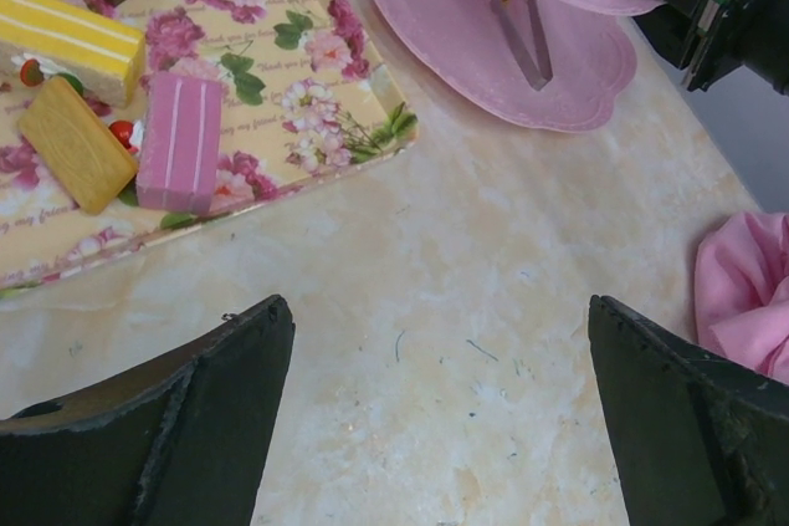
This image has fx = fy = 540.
### If the pink wafer stays put, which way does the yellow cake slice go to reach it, right or left?
right

### If the gripper stays put, must the biscuit move to the right to align with it? (Y/N)
Y

### To get the biscuit to the yellow cake slice, which way does it have to go in the frame: down or up?
up

### In this photo, which way must the yellow cake slice travel vertically to reach the pink wafer: up or down?
down

### Would moving the gripper ahead by 20 centimeters leave its fingertips short of the pink wafer? (Y/N)
N

